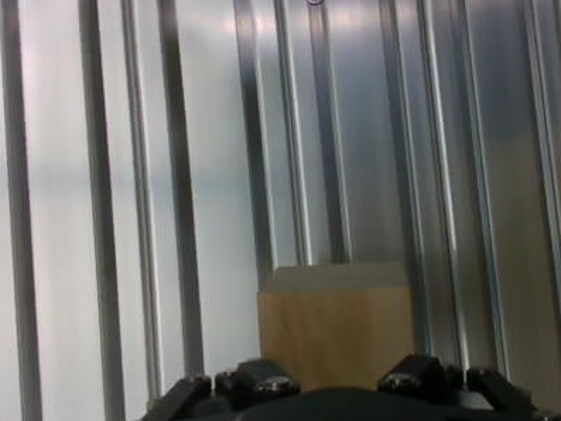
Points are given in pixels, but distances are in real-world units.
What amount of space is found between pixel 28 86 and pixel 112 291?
11.5 cm

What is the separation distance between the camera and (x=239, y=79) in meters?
0.35

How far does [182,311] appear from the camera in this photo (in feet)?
1.12

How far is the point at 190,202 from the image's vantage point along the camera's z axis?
1.128 ft

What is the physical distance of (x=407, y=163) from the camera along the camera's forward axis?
0.34m

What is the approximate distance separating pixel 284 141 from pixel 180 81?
64mm

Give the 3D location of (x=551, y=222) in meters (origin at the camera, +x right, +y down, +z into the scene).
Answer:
(0.150, 0.007, 0.342)

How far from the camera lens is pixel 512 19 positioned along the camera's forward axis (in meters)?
0.35

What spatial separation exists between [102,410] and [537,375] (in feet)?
0.75

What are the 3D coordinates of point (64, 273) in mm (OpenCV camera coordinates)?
(-109, 32, 342)

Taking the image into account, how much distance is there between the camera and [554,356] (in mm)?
339

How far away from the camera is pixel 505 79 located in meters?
0.35

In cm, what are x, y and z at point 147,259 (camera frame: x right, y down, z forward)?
(-6.8, 2.5, 34.2)

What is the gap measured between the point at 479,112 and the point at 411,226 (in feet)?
0.25

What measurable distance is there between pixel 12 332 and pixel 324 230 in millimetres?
164

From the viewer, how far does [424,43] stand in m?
0.35

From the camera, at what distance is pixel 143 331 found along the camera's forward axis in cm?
34.0

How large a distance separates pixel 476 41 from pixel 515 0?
0.111ft
